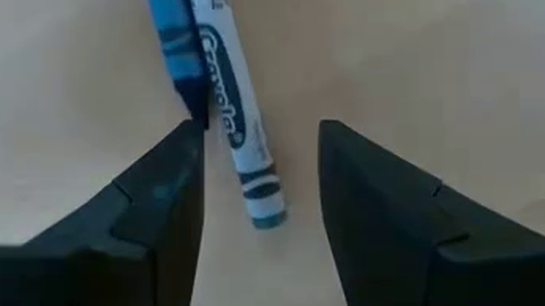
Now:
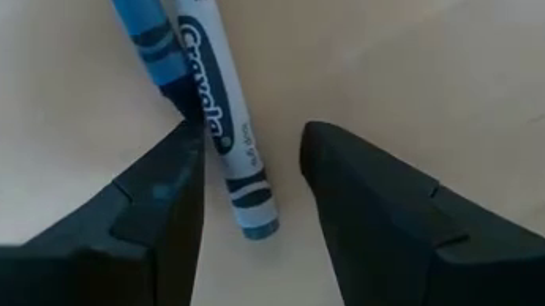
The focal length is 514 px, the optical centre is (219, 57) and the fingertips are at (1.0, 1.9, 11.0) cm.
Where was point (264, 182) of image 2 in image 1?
[273, 176]
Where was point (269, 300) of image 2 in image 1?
[276, 288]
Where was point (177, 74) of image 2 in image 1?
[193, 72]
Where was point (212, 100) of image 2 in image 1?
[226, 99]
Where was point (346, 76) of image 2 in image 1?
[348, 77]
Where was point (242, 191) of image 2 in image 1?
[252, 184]
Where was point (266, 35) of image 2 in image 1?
[275, 40]
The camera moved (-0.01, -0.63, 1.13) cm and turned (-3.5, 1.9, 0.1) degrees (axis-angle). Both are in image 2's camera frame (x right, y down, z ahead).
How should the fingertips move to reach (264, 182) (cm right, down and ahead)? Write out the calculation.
Same point in image 1: (273, 176)
Lens distortion: small
Corrected for the turn = (273, 176) rotated by (3.5, -1.9, -0.1) degrees = (255, 143)
Disparity in y = 143 − 182 = -39 px
Pixels from centre = 143 − 57 = 86 px
Depth = (focal length × move down − pixels from centre × move ahead) / disparity = (514 × (-0.63) − 86 × 1.13) / (-39) = (-323.82 − 97.18) / (-39) = -421 / (-39) = 10.8 cm
Right of the camera = (x − centre x) × depth / focal length = (264 − 219) × 10.8 / 514 = 0.9 cm
Down from the camera = (y − centre y) × depth / focal length = (182 − 57) × 10.8 / 514 = 2.6 cm
Offset = (right, down, depth) − fingertips = (0.9, 2.6, 10.8) − (1.0, 1.9, 11.0) = (-0.1, 0.7, -0.2) cm
Would the fingertips close on that exact spot? yes
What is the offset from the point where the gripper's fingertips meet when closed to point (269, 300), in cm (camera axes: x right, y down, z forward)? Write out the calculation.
Same point in image 1: (276, 288)
Lens distortion: small
Corrected for the turn = (276, 288) rotated by (3.5, -1.9, -0.1) degrees = (258, 251)
Disparity in y = 251 − 300 = -49 px
Pixels from centre = 251 − 57 = 194 px
Depth = (focal length × move down − pixels from centre × move ahead) / disparity = (514 × (-0.63) − 194 × 1.13) / (-49) = (-323.82 − 219.22) / (-49) = -543.04 / (-49) = 11.1 cm
Right of the camera = (x − centre x) × depth / focal length = (269 − 219) × 11.1 / 514 = 1.1 cm
Down from the camera = (y − centre y) × depth / focal length = (300 − 57) × 11.1 / 514 = 5.2 cm
Offset = (right, down, depth) − fingertips = (1.1, 5.2, 11.1) − (1.0, 1.9, 11.0) = (0.1, 3.3, 0.1) cm
Would the fingertips close on that exact spot? no
